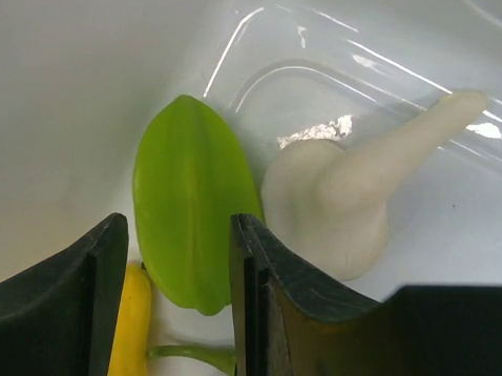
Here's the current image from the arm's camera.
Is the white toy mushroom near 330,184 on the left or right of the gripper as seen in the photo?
right
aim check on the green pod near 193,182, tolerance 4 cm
yes
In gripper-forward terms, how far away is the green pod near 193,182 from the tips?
35 mm
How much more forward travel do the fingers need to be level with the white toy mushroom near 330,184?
27 mm
